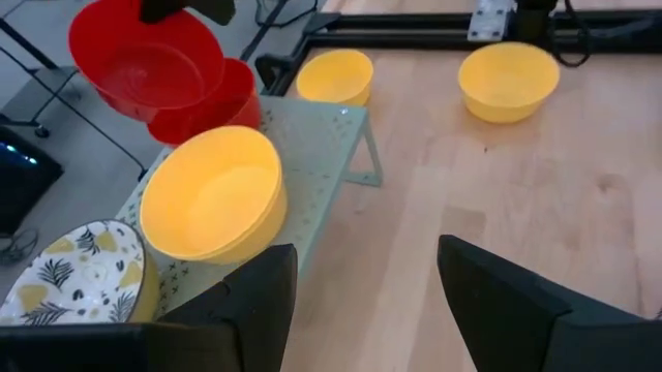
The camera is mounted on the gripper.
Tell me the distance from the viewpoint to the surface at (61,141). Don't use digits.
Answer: Seven feet
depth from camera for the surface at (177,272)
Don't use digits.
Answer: One foot
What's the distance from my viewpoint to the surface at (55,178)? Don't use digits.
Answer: Six feet
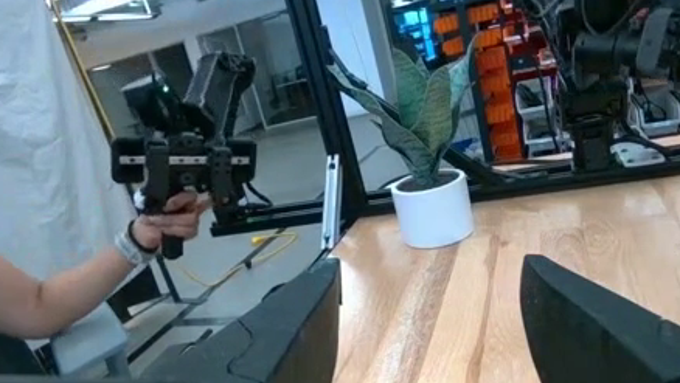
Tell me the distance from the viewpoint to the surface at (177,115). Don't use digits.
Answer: Two feet
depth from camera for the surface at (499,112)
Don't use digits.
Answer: Nine feet
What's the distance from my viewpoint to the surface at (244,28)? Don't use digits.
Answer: Sixteen feet
